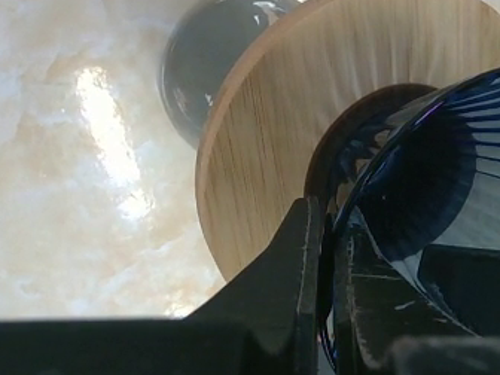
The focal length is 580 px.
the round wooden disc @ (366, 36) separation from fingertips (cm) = 5.3
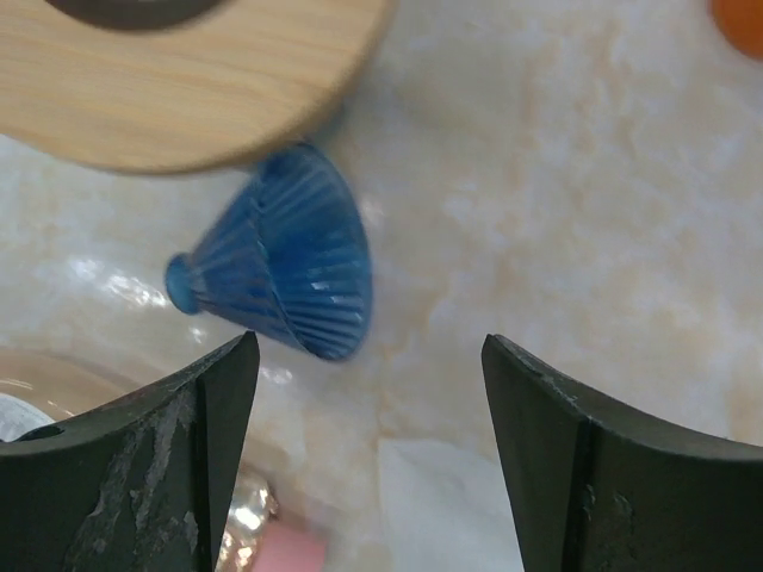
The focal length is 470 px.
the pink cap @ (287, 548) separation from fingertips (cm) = 13.4
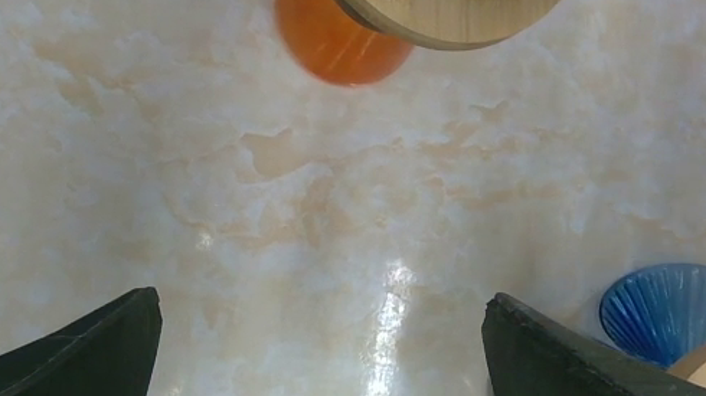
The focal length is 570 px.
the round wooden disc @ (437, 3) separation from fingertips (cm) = 13.0
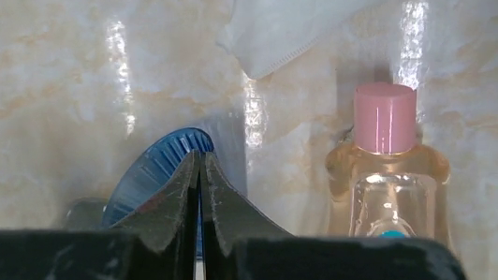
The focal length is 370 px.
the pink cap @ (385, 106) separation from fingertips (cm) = 9.9
